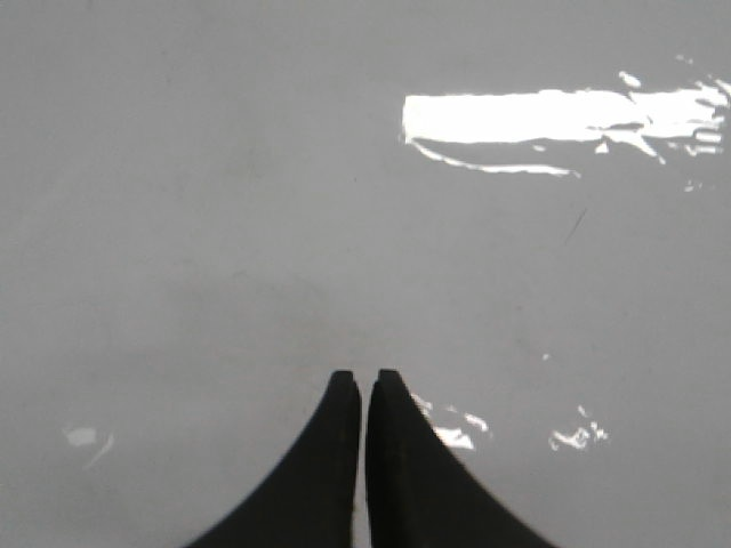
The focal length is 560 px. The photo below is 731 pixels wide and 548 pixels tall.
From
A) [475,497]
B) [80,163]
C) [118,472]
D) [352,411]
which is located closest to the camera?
[475,497]

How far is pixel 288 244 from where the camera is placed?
0.22 m

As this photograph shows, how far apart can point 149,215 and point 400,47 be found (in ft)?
0.40

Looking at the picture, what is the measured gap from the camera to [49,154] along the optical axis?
0.23 metres

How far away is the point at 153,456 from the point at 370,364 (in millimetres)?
85

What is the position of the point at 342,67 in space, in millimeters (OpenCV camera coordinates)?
(-10, -75, 231)

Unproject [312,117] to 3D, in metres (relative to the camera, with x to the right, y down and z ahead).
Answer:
(-0.022, -0.054, 0.227)

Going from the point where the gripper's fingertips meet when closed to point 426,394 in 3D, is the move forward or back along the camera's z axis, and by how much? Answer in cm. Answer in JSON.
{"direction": "forward", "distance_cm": 9.2}

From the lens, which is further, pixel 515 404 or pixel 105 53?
pixel 105 53

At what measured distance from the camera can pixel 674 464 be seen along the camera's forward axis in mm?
201

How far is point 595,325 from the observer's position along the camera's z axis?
21.1 cm

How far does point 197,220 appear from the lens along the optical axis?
0.722 feet

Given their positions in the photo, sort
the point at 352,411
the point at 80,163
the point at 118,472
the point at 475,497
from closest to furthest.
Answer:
1. the point at 475,497
2. the point at 352,411
3. the point at 118,472
4. the point at 80,163

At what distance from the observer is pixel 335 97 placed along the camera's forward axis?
22.9 cm

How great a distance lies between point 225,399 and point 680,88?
216 millimetres

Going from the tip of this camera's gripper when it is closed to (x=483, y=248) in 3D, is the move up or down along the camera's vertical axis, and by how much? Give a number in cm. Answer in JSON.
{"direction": "up", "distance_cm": 3.4}

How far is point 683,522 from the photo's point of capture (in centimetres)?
19.7

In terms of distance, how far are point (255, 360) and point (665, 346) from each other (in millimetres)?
152

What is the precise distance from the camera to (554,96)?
22.9 cm

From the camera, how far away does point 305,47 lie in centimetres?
23.3

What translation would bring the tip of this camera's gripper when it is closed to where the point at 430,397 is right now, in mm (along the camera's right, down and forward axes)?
(24, 21, 92)

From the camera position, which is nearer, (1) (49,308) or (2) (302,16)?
(1) (49,308)

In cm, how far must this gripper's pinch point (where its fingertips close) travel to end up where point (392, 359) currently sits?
9.5

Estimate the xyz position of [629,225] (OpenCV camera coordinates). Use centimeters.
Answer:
(10.1, -1.0, 21.8)

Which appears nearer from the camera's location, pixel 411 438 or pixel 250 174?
pixel 411 438

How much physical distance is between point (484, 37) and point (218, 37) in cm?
11.0
